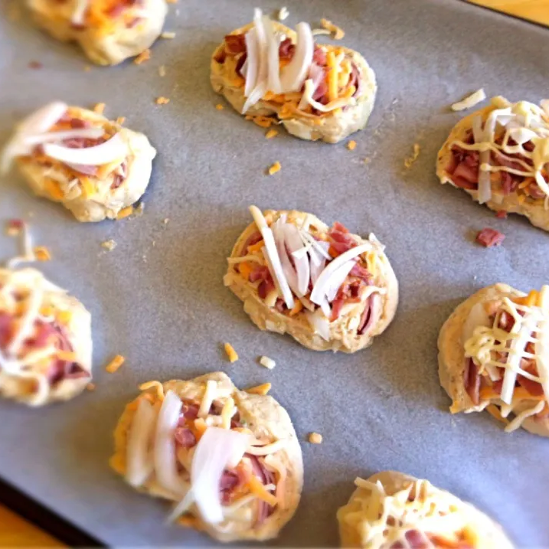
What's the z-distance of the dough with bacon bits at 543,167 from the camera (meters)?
0.339 m
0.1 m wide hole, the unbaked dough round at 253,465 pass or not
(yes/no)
yes
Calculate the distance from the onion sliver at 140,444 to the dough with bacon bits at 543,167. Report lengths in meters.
0.198 m
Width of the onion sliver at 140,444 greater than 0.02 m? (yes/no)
no
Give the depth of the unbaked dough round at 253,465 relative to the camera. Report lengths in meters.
0.307 m
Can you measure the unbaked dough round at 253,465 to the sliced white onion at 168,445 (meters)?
0.033 m
